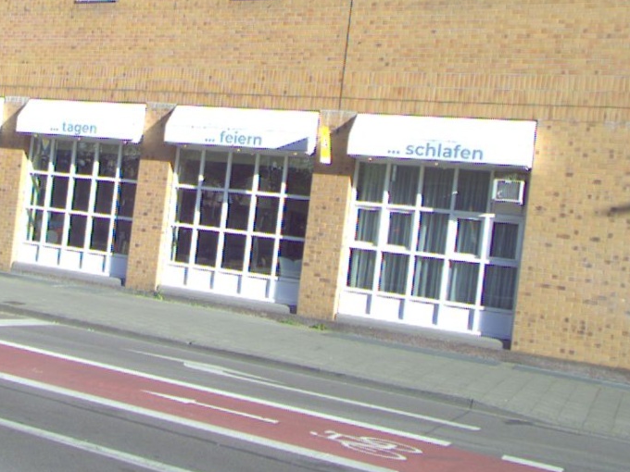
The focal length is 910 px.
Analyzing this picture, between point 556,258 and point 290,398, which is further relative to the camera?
point 556,258

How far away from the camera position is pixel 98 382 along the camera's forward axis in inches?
361

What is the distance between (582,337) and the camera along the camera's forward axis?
16.3 metres

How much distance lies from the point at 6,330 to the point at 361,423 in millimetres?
5424

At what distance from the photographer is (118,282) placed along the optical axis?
63.4 feet

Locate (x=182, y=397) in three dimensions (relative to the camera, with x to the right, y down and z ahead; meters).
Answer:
(-1.34, 1.57, 9.15)

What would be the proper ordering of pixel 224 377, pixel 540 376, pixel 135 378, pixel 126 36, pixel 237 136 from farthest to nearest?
pixel 126 36, pixel 237 136, pixel 540 376, pixel 224 377, pixel 135 378

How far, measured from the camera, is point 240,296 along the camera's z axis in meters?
18.5

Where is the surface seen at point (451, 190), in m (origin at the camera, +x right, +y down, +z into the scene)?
(2.38, -0.80, 17.49)

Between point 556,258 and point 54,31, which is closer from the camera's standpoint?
point 556,258

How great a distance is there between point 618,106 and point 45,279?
11748 mm

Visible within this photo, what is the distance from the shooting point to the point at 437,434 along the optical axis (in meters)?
9.64

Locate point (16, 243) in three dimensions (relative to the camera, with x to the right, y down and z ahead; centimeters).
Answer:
(-686, 17, 2032)

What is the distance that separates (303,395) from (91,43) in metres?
11.8

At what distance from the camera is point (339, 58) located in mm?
17898

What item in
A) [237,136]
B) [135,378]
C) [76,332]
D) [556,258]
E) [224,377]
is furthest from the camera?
[237,136]

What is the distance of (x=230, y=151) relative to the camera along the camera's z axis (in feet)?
61.4

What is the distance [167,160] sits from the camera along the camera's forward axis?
62.3ft

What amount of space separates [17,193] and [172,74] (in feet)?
15.3

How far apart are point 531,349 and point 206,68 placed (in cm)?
807

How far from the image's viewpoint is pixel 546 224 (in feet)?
54.3

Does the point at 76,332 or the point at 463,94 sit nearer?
the point at 76,332

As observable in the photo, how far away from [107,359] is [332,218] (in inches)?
296
